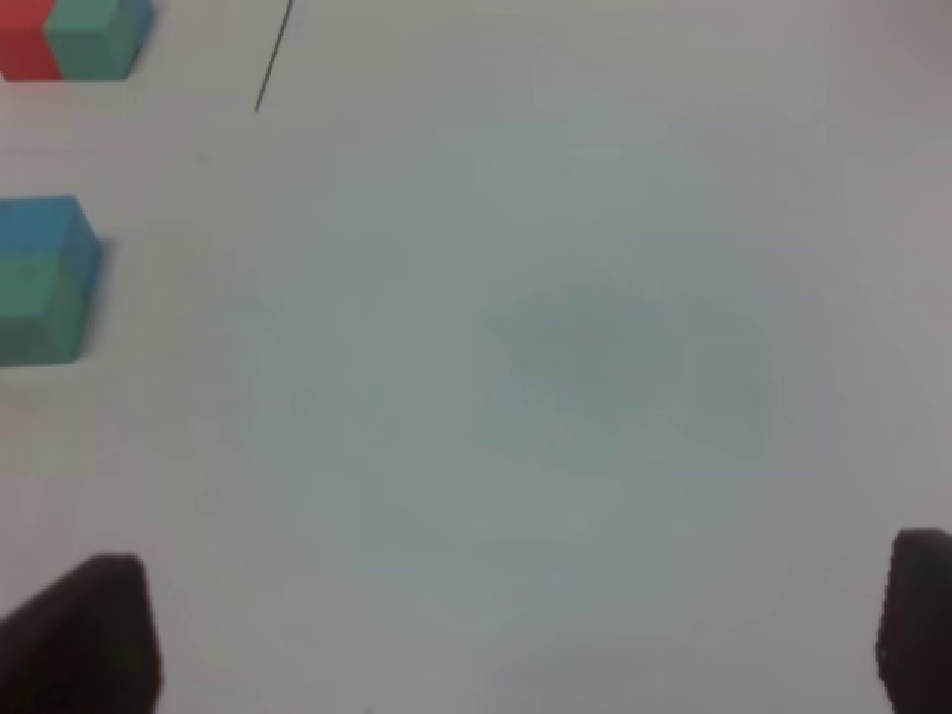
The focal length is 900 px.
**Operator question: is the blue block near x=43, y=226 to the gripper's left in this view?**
yep

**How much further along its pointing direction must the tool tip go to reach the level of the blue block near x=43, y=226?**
Around 0.342 metres to go.

